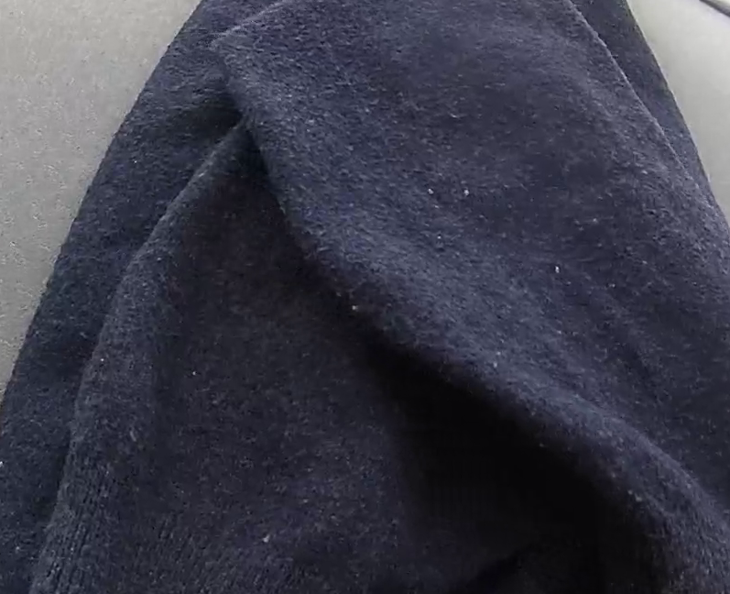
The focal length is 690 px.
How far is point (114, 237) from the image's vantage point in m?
0.202

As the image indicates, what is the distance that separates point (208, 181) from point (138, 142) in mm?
47

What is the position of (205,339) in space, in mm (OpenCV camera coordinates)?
(-41, 11, 176)

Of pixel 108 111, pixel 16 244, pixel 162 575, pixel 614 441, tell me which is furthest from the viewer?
pixel 108 111

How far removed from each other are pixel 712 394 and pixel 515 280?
0.069 metres

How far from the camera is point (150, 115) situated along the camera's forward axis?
23.4cm

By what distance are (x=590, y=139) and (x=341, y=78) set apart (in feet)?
0.290

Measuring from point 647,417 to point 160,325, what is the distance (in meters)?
0.137

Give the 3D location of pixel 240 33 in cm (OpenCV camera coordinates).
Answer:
(-4.2, -10.0, 23.9)

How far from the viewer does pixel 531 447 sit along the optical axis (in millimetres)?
184

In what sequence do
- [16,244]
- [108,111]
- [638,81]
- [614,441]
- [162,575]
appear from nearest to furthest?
[162,575] → [614,441] → [16,244] → [108,111] → [638,81]

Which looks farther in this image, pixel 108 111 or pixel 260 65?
pixel 108 111

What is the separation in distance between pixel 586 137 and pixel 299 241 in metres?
0.117

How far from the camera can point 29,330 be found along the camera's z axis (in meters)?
0.188

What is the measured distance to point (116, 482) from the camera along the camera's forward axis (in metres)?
0.141

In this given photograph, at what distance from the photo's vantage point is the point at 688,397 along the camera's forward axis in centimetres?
18.8

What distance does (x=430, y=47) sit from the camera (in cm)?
25.2

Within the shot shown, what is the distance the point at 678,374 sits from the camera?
0.627 feet

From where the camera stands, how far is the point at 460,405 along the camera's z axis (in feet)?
0.606

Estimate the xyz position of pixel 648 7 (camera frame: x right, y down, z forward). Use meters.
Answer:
(0.223, -0.239, 0.475)

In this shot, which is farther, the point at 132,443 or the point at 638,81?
the point at 638,81

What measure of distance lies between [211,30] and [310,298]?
148 millimetres

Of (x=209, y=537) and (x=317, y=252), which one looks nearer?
(x=209, y=537)
